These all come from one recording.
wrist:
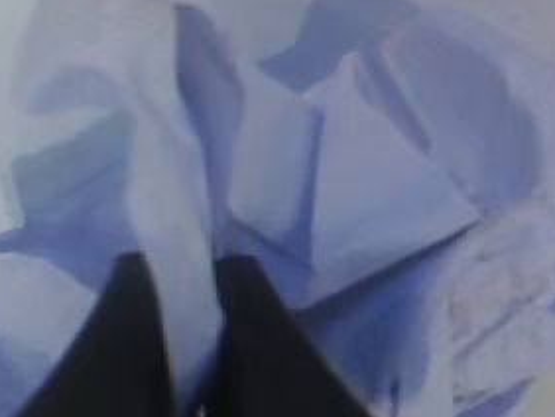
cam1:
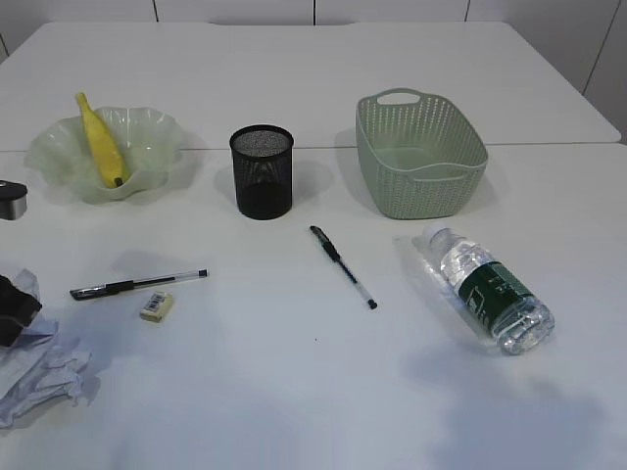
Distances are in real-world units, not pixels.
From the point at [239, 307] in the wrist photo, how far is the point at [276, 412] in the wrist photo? 2.0 cm
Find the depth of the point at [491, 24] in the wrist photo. 17.2 cm
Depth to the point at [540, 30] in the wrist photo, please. 17.3 cm
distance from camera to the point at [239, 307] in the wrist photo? 10.4 cm
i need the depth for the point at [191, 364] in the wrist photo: 10.4 cm
